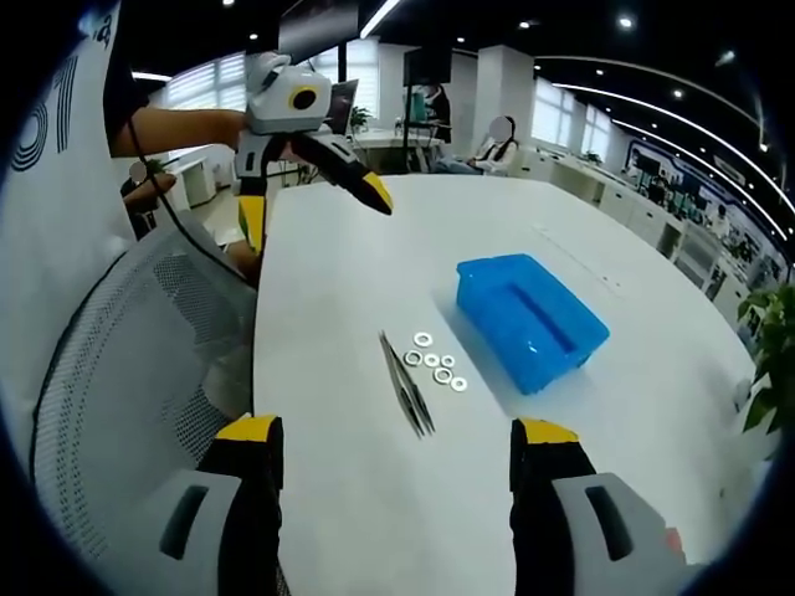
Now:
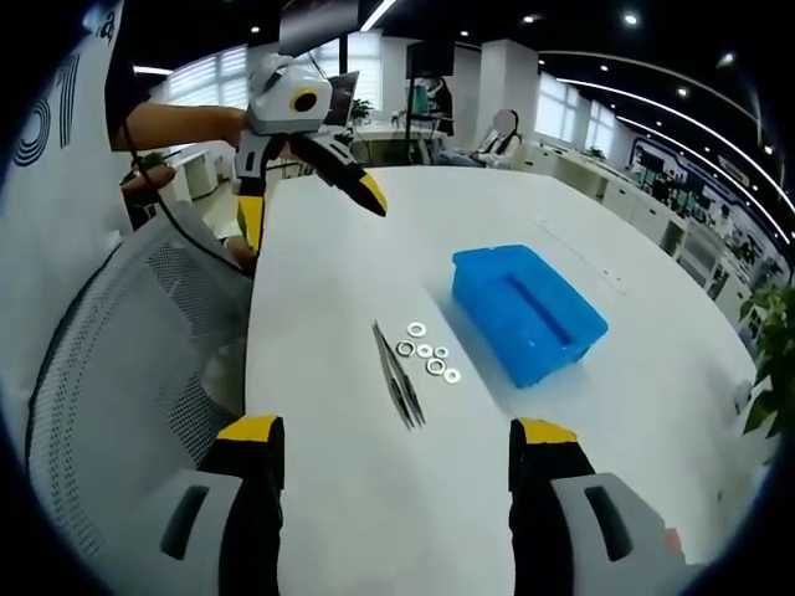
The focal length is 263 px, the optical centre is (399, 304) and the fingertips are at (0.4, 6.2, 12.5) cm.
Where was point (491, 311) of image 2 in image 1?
[496, 320]
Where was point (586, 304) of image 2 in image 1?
[588, 311]
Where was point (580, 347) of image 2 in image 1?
[582, 354]
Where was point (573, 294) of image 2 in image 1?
[575, 302]
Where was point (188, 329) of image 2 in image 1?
[192, 338]
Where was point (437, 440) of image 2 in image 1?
[443, 446]
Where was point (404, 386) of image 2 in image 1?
[414, 396]
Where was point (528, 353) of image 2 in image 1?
[532, 360]
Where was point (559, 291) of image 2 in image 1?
[561, 299]
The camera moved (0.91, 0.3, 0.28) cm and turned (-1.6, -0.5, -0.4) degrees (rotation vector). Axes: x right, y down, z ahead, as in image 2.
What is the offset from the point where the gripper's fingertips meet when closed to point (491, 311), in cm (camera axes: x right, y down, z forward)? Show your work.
Match in image 1: (496, 320)
Lens distortion: small
Without the rotation = (496, 320) rotated by (1.6, 0.5, 0.4) degrees = (498, 313)
Parallax in x = 498 - 491 = 7 px, too small to triangulate
Depth ≈ 24.9 cm
Right of the camera ≈ 9.0 cm
Down from the camera ≈ 0.7 cm
Offset = (right, down, depth) - fingertips = (9.0, 0.7, 24.9) - (0.4, 6.2, 12.5) = (8.6, -5.5, 12.4) cm
Would the fingertips close on that exact spot? no
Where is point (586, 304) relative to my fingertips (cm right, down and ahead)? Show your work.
Match in image 1: (588, 311)
Lens distortion: too large to triangulate
Depth ≈ 24.1 cm
Right of the camera ≈ 21.0 cm
Down from the camera ≈ 0.1 cm
Offset = (right, down, depth) - fingertips = (21.0, 0.1, 24.1) - (0.4, 6.2, 12.5) = (20.6, -6.1, 11.6) cm
Would the fingertips close on that exact spot? no
